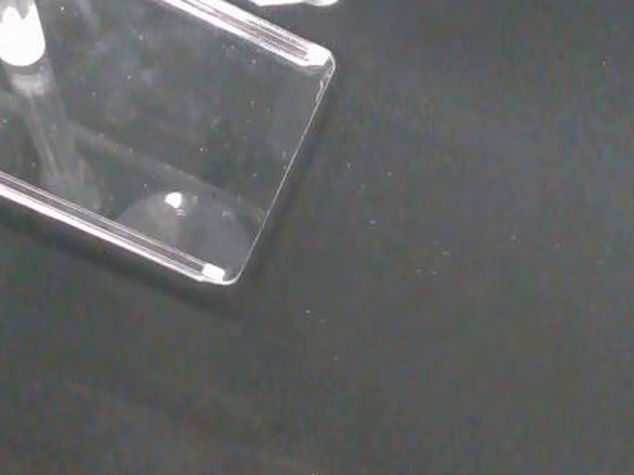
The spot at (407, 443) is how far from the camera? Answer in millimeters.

303 millimeters.

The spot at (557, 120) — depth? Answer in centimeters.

34.3 centimeters.

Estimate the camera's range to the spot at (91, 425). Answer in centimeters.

28.9 centimeters.

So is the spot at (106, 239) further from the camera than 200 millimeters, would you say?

Yep.

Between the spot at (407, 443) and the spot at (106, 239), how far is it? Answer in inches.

4.8 inches.

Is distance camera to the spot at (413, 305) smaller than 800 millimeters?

Yep.

